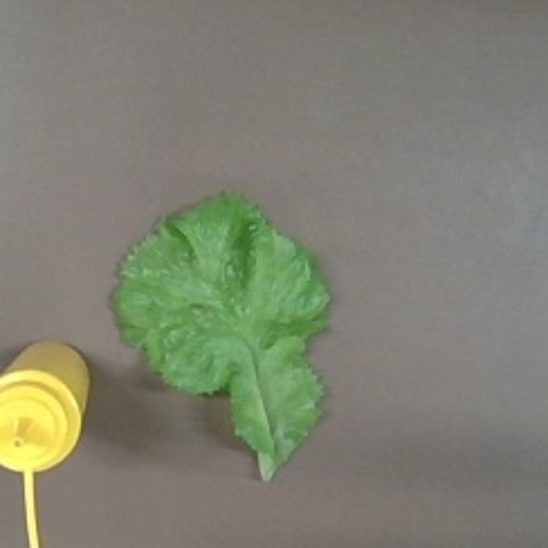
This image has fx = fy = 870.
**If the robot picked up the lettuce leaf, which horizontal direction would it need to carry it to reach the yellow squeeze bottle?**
Left.

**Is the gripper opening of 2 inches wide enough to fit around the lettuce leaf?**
No.

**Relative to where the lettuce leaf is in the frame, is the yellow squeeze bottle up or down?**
Down.

